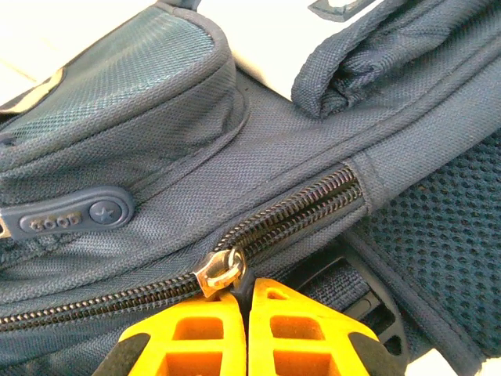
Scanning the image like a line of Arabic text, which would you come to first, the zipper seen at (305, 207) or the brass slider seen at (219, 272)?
the zipper
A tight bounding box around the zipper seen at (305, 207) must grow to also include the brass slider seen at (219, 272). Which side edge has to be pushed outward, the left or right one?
left
